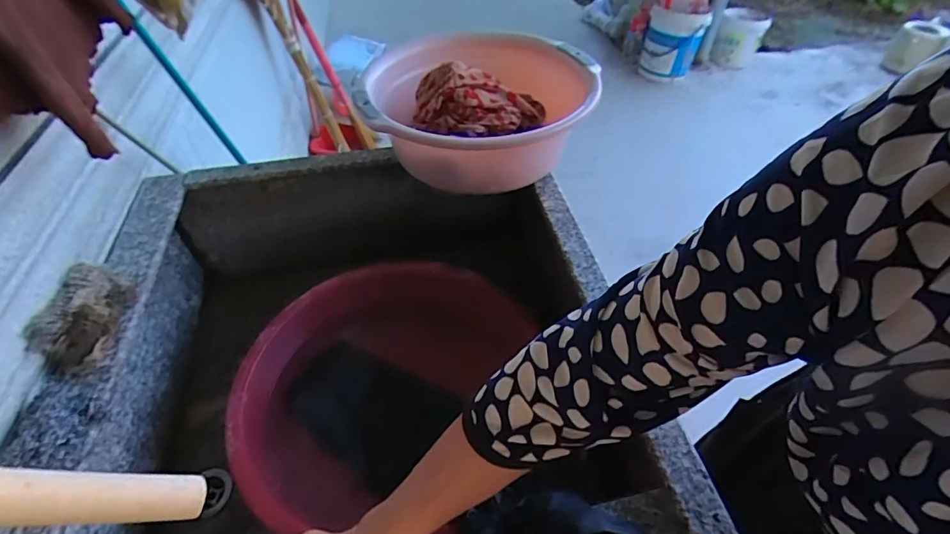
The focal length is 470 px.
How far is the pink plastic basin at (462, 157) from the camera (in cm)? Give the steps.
Edge pixels: (352, 94), (601, 94)
Real size ≈ 36.5 cm
Size in pixels = 601 − 352 = 249 px
Distance from the camera = focal length × real size ÷ size in pixels = 470 × 36.5 ÷ 249 = 68.9 cm
